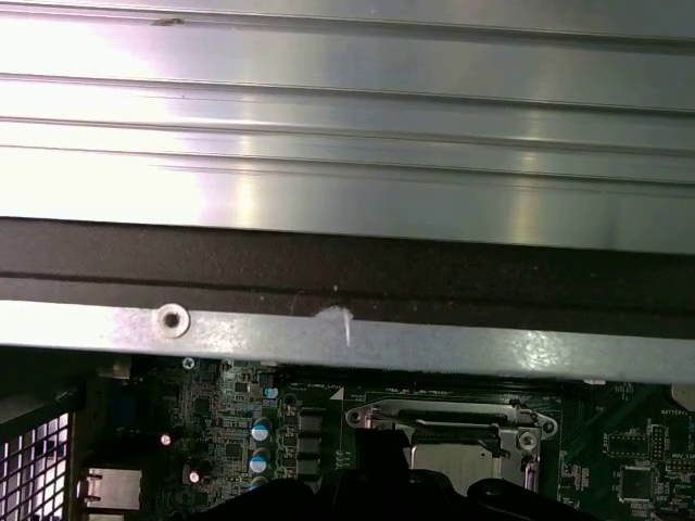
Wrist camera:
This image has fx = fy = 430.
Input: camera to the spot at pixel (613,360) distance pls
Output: Around 6.1 cm.
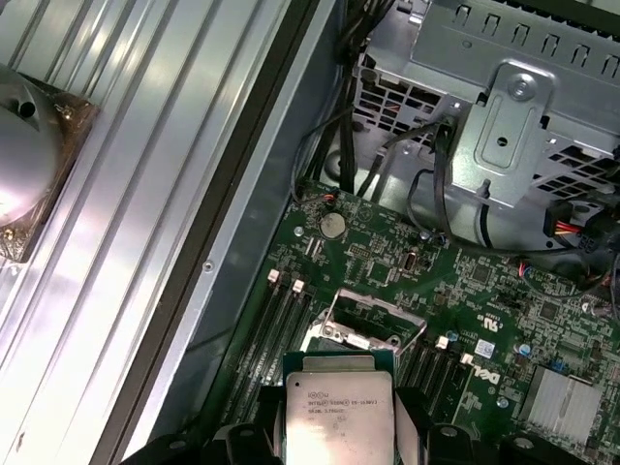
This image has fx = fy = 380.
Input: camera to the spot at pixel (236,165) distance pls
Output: Around 16.5 cm.
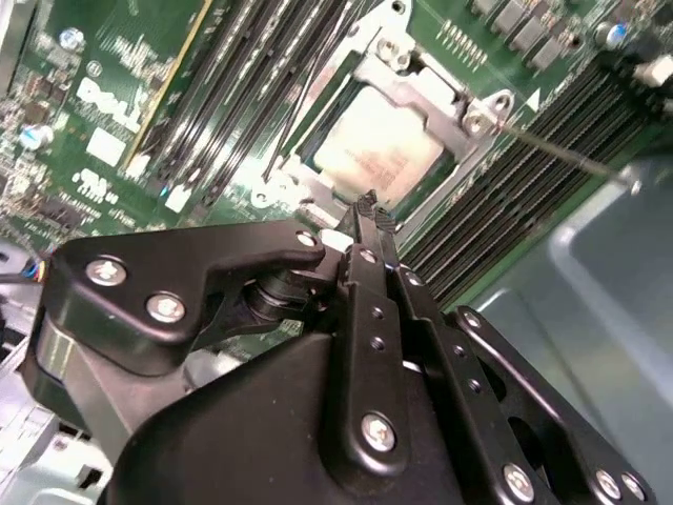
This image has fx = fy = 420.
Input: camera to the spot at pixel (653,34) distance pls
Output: Around 15.5 cm.
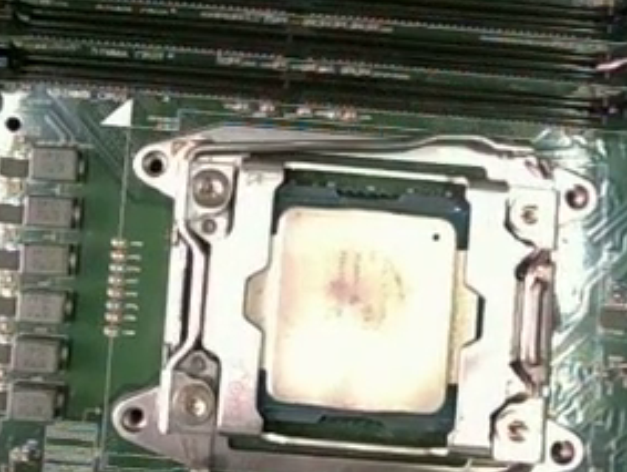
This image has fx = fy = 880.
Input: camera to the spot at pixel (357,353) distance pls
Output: Around 18.9 cm.
